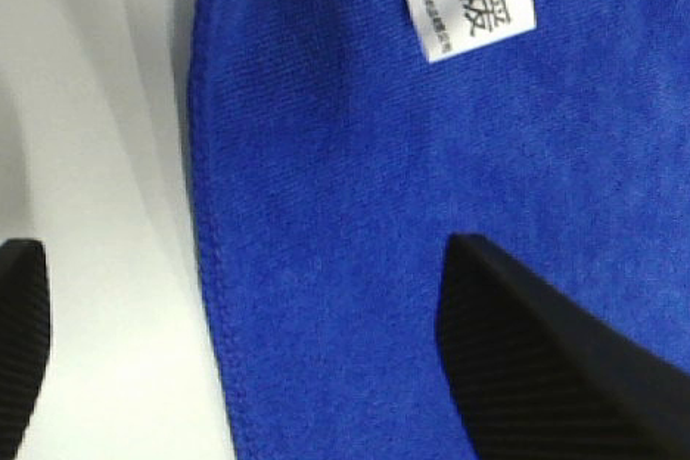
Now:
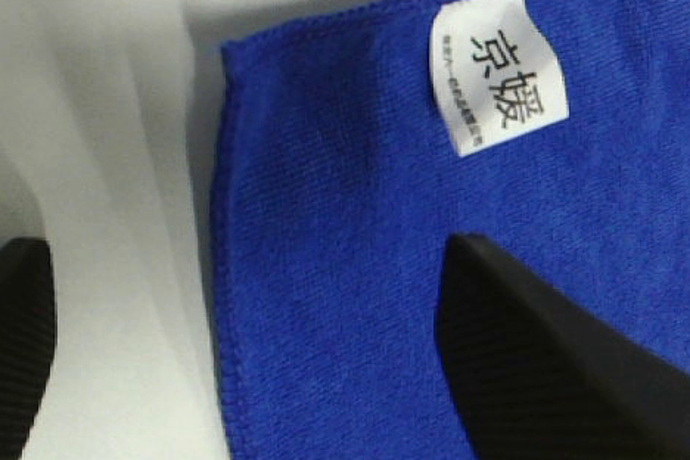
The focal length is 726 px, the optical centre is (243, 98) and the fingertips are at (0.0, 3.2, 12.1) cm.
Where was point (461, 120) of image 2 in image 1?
[432, 28]
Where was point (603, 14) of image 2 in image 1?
out of view
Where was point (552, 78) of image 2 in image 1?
out of view
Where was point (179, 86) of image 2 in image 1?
out of view
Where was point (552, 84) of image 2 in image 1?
out of view
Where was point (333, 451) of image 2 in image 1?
[307, 338]
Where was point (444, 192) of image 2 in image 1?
[416, 101]
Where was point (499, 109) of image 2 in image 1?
[467, 18]
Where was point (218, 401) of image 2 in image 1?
[199, 281]
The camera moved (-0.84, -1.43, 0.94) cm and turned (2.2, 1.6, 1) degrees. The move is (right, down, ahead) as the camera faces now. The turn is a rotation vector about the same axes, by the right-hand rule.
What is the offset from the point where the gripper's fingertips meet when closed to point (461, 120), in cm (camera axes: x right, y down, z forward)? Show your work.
In image 1: (432, 28)
Lens distortion: small
Corrected for the turn = (432, 28) rotated by (-2.2, -1.6, -1) degrees = (409, 53)
Disparity in y = 53 - 120 = -67 px
Pixels from centre = 53 - 98 = -45 px
Depth = (focal length * move down - pixels from centre * move ahead) / disparity = (726 * (-1.43) - (-45) * 0.94) / (-67) = (-1038.18 - (-42.3)) / (-67) = -995.88 / (-67) = 14.9 cm
Right of the camera = (x - centre x) * depth / focal length = (461 - 243) * 14.9 / 726 = 4.5 cm
Down from the camera = (y - centre y) * depth / focal length = (120 - 98) * 14.9 / 726 = 0.5 cm
Offset = (right, down, depth) - fingertips = (4.5, 0.5, 14.9) - (0.0, 3.2, 12.1) = (4.5, -2.7, 2.8) cm
Would closing now pinch that exact spot? no
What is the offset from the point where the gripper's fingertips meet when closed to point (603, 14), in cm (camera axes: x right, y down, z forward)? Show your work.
In image 1: out of view, so can't triangulate
Depth ≈ 17.6 cm
Right of the camera = (x - centre x) * depth / focal length = (603 - 243) * 17.6 / 726 = 8.7 cm
Down from the camera = (y - centre y) * depth / focal length = (14 - 98) * 17.6 / 726 = -2.0 cm
Offset = (right, down, depth) - fingertips = (8.7, -2.0, 17.6) - (0.0, 3.2, 12.1) = (8.7, -5.2, 5.5) cm
Would closing now pinch that exact spot? no
